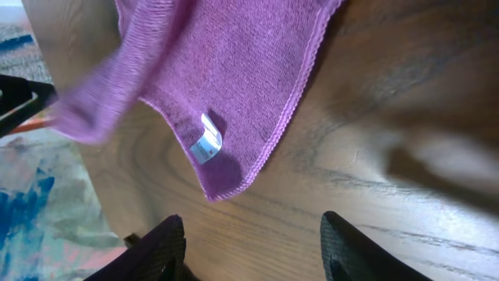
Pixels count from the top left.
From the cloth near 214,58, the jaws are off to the right as seen in the photo.
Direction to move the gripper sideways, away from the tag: right.
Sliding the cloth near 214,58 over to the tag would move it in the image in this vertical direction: down.
